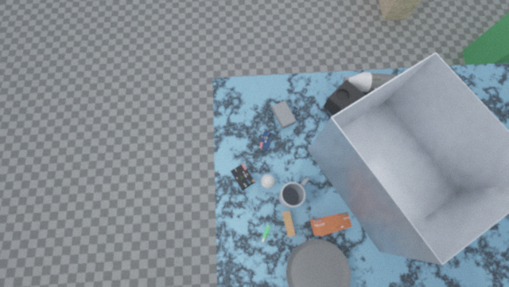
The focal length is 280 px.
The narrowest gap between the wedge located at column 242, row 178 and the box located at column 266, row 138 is 7.0 centimetres.
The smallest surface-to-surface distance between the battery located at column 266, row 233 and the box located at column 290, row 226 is 4.2 centimetres.
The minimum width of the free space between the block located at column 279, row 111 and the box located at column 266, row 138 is 3.7 centimetres.
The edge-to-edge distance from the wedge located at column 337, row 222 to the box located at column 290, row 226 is 5.7 centimetres.
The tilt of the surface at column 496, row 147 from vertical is 0 deg.
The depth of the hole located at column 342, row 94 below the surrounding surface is 0.9 centimetres.
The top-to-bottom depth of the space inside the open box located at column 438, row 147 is 28.4 centimetres.
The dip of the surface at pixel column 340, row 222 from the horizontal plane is 40 deg.
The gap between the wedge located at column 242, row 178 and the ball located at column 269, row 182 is 1.9 centimetres.
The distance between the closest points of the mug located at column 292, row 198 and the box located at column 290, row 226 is 0.8 centimetres.
